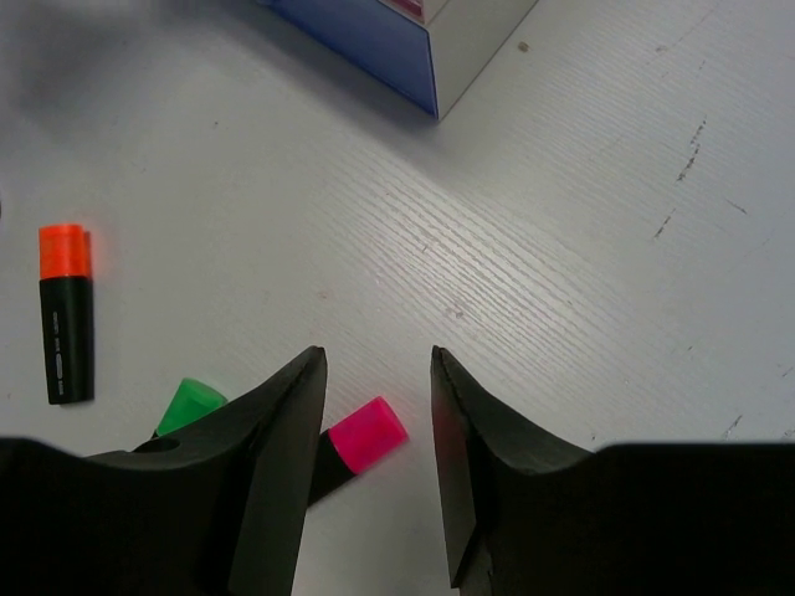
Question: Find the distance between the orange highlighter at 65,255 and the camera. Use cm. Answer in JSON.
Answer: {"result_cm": 28.2}

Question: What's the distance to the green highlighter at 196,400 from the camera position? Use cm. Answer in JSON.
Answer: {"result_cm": 25.7}

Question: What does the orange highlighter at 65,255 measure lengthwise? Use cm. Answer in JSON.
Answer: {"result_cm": 10.5}

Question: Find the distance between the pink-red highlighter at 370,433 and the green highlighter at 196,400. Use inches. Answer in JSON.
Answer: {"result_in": 3.8}

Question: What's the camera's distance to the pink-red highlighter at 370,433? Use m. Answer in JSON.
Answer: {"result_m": 0.241}

